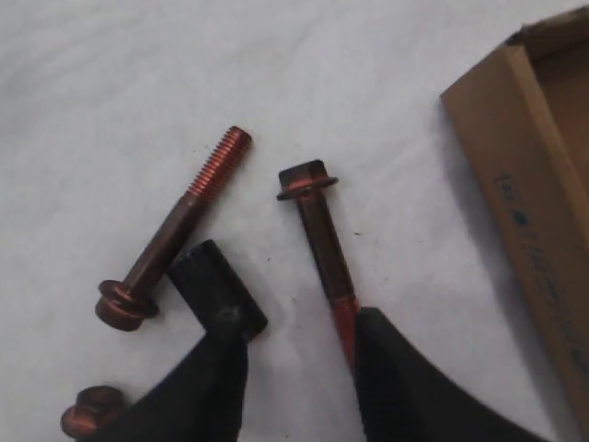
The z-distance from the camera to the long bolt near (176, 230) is 0.152 m.
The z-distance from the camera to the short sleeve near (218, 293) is 0.149 m.
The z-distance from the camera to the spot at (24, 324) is 0.168 m.
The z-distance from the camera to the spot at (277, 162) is 0.168 m.
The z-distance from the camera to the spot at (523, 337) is 0.166 m.
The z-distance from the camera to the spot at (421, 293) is 0.168 m.
